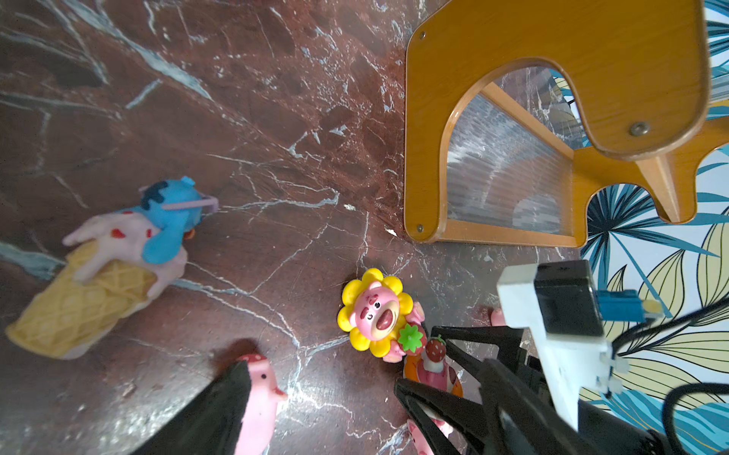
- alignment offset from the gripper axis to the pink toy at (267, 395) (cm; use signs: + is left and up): [5, -5]
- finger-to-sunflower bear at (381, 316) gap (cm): 9
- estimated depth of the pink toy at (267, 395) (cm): 14
